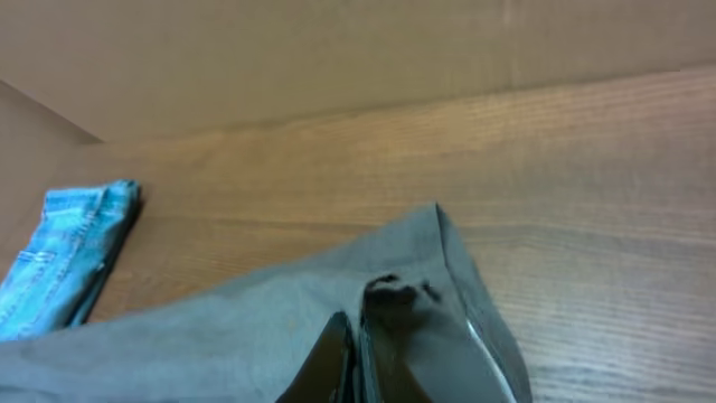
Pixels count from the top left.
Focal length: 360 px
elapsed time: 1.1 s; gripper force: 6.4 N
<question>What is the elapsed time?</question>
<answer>1.1 s</answer>
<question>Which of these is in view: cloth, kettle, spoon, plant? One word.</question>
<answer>Cloth</answer>
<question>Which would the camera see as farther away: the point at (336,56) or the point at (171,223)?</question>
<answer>point at (171,223)</answer>
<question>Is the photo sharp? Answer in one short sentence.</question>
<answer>No, the photo looks soft and somewhat blurry.</answer>
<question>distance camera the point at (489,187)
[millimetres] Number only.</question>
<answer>332</answer>
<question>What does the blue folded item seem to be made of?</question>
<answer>Denim fabric</answer>
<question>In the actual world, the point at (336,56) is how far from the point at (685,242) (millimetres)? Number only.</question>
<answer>351</answer>
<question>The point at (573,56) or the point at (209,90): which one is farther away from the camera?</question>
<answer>point at (209,90)</answer>
